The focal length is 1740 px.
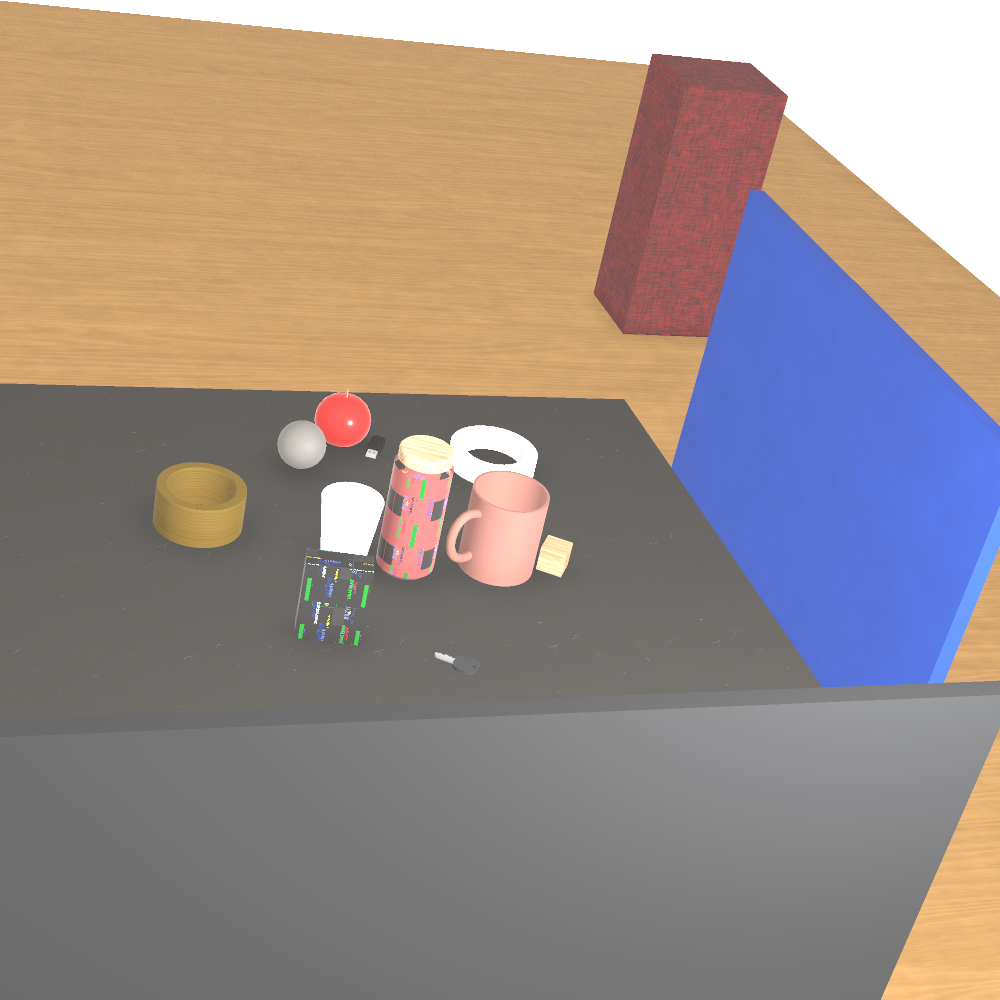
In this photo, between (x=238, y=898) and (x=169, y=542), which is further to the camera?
(x=169, y=542)

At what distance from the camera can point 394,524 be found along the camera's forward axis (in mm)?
1859

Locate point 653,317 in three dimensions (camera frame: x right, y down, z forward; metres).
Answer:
(0.404, -0.481, 4.594)

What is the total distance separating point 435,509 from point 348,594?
0.159 meters

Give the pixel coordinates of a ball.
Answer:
[301,444]

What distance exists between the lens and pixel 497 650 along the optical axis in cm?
181.7

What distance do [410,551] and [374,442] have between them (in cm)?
28.4

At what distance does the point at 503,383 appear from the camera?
4.226 meters

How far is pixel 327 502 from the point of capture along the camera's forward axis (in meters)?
1.877

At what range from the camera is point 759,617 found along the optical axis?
6.455ft

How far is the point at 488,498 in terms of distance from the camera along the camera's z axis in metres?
1.951

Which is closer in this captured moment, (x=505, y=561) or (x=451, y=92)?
(x=505, y=561)

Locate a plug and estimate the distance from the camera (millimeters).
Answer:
[375,446], 2109 millimeters

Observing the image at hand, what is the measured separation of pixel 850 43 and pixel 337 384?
2.916 metres

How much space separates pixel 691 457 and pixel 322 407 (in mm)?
579

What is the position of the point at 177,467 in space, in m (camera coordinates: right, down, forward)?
(-0.353, -0.036, 1.907)

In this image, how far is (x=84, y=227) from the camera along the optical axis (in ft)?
14.806

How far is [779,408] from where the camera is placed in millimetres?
2178

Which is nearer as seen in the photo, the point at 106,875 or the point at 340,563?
the point at 106,875
